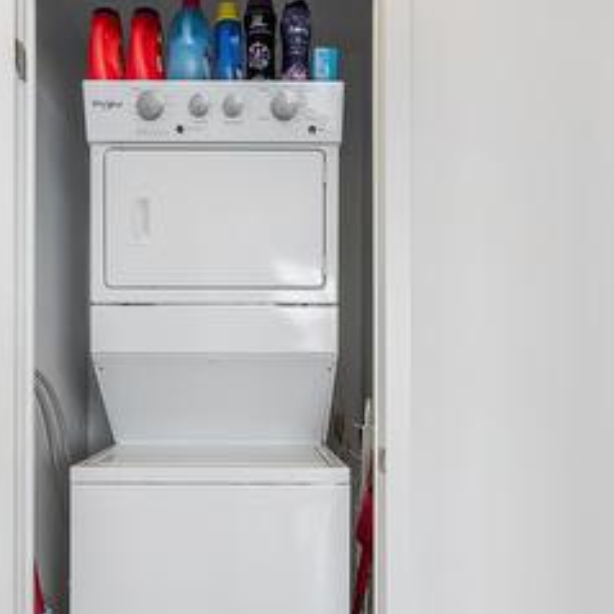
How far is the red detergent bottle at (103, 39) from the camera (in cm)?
192.3
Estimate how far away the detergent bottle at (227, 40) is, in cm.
193.8
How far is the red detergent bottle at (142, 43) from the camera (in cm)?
192.9
